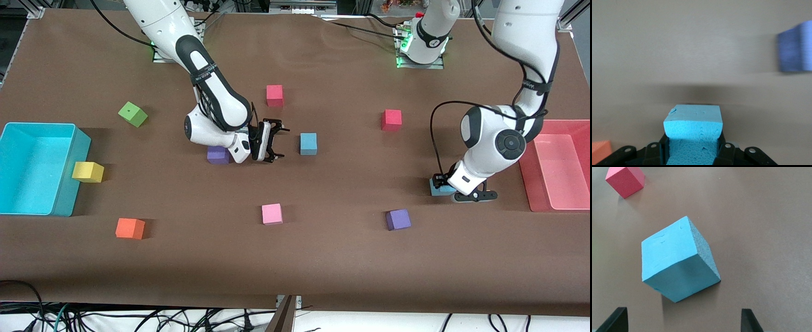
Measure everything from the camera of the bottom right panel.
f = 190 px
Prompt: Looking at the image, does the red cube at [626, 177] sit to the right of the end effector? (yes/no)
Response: No.

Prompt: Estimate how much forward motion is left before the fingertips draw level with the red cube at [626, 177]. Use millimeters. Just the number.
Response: 290

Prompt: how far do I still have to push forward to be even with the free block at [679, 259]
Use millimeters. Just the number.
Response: 25

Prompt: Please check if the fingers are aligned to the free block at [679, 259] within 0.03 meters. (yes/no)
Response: No.

